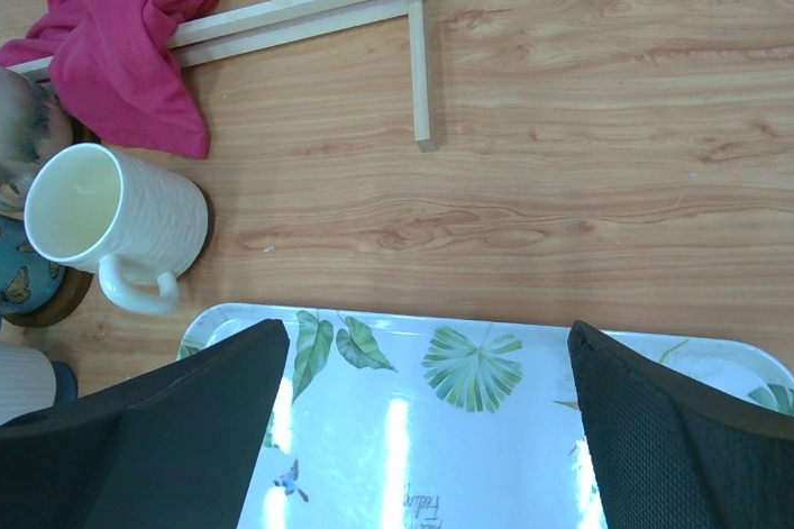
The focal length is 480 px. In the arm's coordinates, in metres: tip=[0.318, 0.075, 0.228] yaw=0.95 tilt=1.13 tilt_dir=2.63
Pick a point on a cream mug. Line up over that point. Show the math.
Cream mug: at (103, 193)
Where the gripper would land: (500, 365)
Offset right in the image ≈ -0.311 m
Offset up in the image ≈ 0.137 m
Image right, in the arm's axes = (cos(yaw), sin(yaw)) = (cos(0.95), sin(0.95)) = (0.582, 0.813)
Image up, in the arm's axes = (-sin(yaw), cos(yaw)) = (-0.813, 0.582)
Move = offset right * image right + offset up * image up = -0.311 * (0.582, 0.813) + 0.137 * (-0.813, 0.582) = (-0.292, -0.173) m
New position = tip + move = (0.318, 0.075) + (-0.292, -0.173) = (0.026, -0.098) m
Distance to move = sqrt((-0.292)^2 + (-0.173)^2) = 0.339 m
Lined up already (within 0.02 m)? 0.339 >= 0.02, so no
